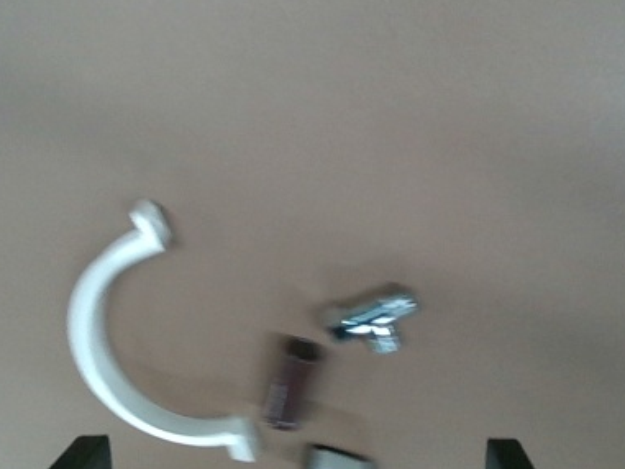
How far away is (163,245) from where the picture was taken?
0.439m

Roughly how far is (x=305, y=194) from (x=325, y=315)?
0.294ft

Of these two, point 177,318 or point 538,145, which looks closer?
point 538,145

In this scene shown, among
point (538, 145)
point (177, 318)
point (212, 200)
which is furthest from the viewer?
point (177, 318)

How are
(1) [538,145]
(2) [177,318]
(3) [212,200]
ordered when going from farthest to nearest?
(2) [177,318], (3) [212,200], (1) [538,145]

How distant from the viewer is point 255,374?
47.4 cm

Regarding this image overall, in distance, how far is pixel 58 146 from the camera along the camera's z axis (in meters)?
0.435

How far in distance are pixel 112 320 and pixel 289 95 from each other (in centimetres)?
21.2

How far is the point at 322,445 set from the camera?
487 millimetres

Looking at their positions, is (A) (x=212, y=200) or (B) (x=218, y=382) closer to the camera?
(A) (x=212, y=200)

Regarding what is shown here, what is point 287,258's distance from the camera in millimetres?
442

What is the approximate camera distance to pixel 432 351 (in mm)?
452

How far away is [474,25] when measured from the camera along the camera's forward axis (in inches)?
15.01

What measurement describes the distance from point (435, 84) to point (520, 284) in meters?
0.148

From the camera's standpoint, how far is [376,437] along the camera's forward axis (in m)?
0.479

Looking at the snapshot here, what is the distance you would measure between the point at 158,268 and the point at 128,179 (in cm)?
6.6

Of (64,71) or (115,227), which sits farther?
(115,227)

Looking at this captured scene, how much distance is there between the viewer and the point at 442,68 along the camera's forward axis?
0.391 m

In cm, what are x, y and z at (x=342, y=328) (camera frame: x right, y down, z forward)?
(2.1, 6.5, 44.0)

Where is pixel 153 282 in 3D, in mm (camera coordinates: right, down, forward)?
(-113, 35, 459)

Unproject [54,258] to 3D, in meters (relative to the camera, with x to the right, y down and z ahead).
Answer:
(-0.184, 0.017, 0.461)

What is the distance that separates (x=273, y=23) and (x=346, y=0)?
4.8 cm

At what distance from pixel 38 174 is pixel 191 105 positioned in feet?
0.394
